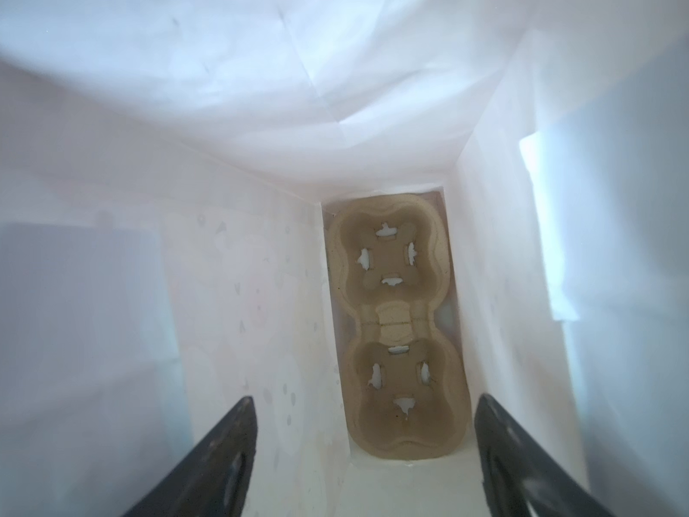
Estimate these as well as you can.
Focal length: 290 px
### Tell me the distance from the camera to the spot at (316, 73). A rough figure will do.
roughly 8 cm

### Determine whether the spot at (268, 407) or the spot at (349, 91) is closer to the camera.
the spot at (349, 91)

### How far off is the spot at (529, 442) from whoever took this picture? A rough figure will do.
roughly 7 cm

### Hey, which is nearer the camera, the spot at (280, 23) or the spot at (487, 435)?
the spot at (280, 23)

